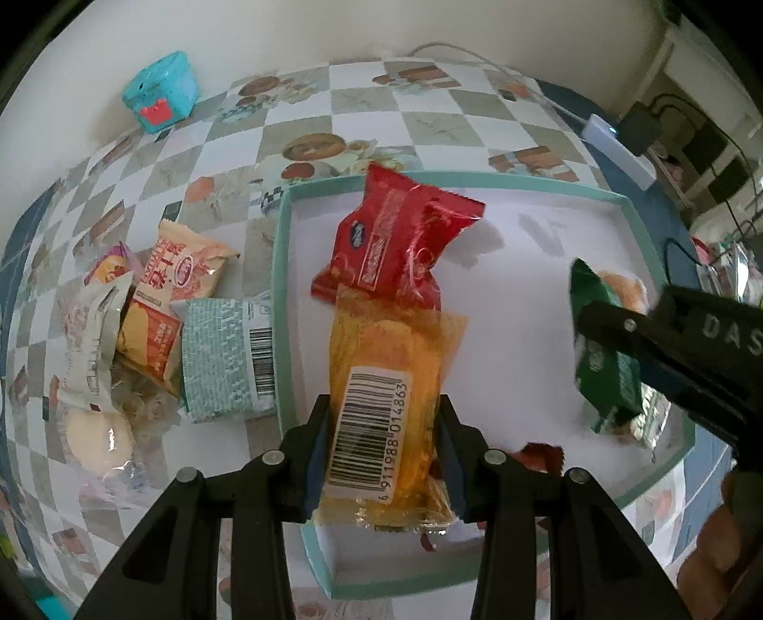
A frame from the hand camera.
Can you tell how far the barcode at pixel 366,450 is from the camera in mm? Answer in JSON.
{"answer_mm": 94}
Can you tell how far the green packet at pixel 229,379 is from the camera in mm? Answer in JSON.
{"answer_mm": 125}
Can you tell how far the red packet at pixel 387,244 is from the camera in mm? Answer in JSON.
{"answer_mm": 131}
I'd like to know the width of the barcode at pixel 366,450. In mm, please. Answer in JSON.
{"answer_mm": 23}
